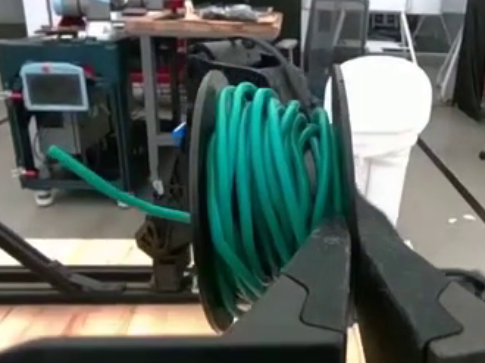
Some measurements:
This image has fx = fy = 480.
<question>In gripper terms, how much left/right and up/down until the tool tip points at the black two-flanged spool at x=197, y=138?</question>
<answer>Left 3.7 cm, up 1.9 cm.</answer>
<question>Estimate how much forward motion is left before the fingertips come level with the black two-flanged spool at x=197, y=138.</question>
<answer>1.4 cm.</answer>
